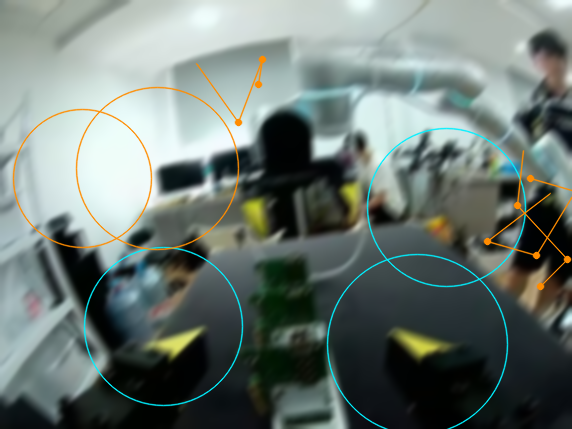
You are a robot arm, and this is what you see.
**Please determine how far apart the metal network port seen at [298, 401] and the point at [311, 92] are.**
17.8 inches

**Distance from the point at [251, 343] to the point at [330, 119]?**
16.3 inches

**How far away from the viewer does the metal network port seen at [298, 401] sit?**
6.7 inches

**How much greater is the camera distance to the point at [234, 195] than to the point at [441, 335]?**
83.9 inches

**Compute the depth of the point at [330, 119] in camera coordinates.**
17.1 inches

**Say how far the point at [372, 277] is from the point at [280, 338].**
12.7 inches

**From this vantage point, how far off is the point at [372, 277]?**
19.5 inches

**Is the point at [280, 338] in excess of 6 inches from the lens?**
yes

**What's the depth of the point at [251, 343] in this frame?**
14.1 inches

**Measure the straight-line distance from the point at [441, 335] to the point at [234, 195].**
90.0 inches

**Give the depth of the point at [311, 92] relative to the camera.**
16.2 inches

